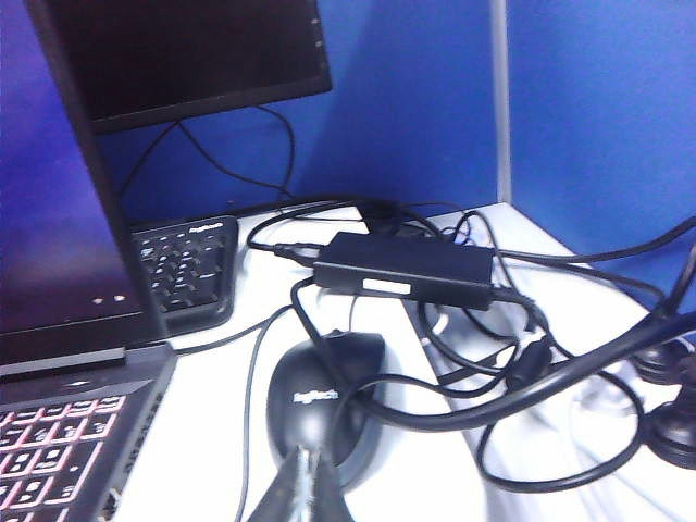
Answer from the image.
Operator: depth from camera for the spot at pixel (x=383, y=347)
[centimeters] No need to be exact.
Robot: The depth is 27 cm.
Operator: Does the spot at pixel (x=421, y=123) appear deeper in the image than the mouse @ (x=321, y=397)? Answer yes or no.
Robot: Yes.
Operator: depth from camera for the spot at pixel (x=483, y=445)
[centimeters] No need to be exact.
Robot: It's about 24 cm away.
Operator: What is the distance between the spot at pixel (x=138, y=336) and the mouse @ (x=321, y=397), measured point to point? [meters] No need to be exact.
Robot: Roughly 0.14 m.
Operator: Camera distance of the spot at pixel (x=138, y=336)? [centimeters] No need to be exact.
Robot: Estimated at 30 cm.
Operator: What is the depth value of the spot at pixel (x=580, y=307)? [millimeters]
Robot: 419 mm.
